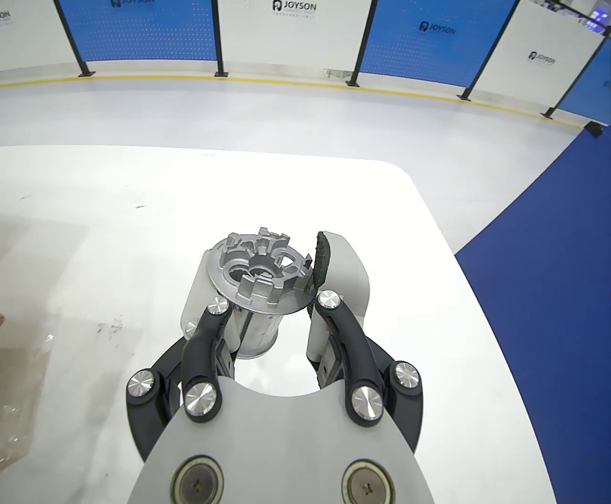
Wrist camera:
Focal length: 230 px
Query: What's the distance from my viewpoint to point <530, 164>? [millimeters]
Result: Around 1805 mm
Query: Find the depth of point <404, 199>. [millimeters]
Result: Around 374 mm
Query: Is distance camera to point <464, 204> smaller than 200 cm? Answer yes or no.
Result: Yes
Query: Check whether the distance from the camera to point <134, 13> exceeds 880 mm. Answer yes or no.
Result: Yes
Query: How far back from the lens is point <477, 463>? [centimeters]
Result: Around 17.3 cm
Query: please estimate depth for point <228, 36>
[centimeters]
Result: Around 202.9 cm
